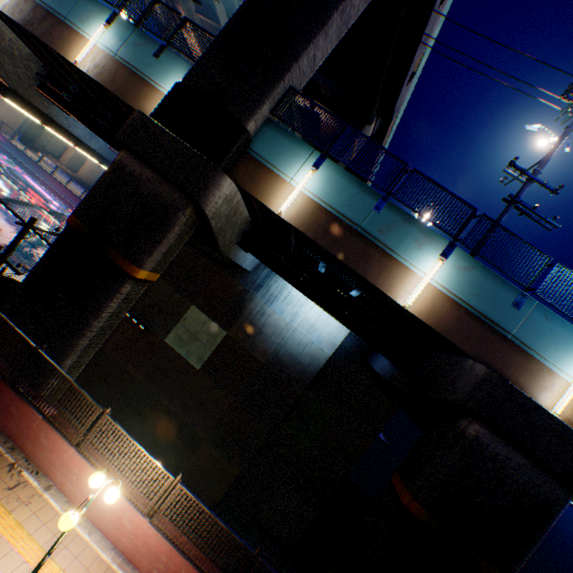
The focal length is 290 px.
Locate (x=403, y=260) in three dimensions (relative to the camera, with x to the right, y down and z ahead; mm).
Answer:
(3737, -816, 9164)

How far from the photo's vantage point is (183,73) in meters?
10.5

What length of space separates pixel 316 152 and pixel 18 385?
433 inches

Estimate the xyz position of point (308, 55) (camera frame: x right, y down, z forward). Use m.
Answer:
(0.74, -7.76, 9.65)

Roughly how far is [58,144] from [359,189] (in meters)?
76.0

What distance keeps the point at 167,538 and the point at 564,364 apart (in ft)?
38.4

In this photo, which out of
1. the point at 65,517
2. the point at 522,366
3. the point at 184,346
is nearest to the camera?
the point at 65,517

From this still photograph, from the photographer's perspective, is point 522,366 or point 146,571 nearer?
point 146,571

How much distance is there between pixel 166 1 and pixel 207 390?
41.3m

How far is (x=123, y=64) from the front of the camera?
35.4 ft

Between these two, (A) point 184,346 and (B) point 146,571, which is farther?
(A) point 184,346

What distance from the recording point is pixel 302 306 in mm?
18156

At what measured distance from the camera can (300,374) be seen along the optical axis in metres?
17.8

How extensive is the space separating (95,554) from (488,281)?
1256cm

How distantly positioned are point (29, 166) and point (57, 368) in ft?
133

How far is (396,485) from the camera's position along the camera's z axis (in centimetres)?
865

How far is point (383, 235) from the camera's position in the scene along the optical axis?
9273mm

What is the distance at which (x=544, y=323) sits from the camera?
8.59 metres

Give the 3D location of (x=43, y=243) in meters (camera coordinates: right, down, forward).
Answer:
(-23.13, -4.05, 27.27)

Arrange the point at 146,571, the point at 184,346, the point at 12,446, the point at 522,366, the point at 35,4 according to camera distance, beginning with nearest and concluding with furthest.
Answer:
1. the point at 146,571
2. the point at 12,446
3. the point at 522,366
4. the point at 35,4
5. the point at 184,346

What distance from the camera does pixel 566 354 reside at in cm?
845

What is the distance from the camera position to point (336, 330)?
58.5ft

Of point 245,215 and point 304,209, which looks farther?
point 245,215
